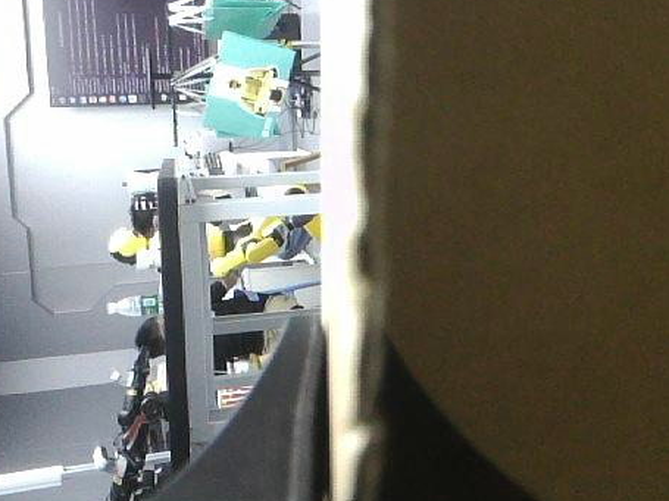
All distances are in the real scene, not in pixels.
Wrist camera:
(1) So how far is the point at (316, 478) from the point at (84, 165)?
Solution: Roughly 597.2 cm in a straight line.
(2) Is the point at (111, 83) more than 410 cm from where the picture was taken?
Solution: yep
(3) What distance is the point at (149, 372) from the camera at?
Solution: That's 271.1 cm.
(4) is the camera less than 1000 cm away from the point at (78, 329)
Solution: yep
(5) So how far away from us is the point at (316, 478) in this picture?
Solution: It's 8.4 cm away.
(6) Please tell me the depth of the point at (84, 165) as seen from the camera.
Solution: The point at (84, 165) sits about 568.1 cm away.
